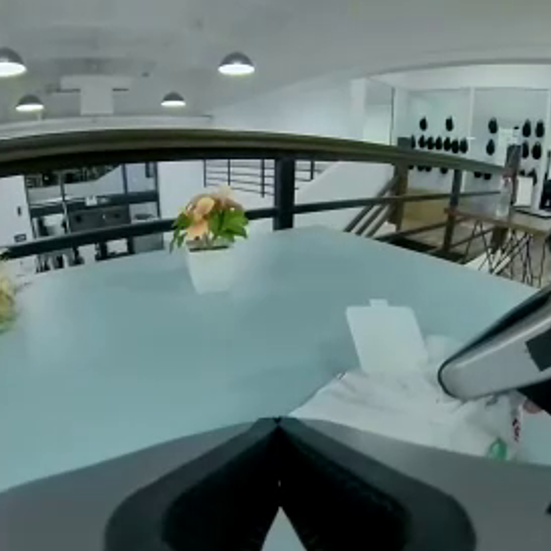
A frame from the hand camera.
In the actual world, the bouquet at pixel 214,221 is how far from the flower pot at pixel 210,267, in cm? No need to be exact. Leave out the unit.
6

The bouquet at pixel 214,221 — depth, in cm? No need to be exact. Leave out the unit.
41

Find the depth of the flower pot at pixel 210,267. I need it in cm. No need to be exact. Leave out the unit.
42

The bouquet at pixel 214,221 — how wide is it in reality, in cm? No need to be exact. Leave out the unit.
10

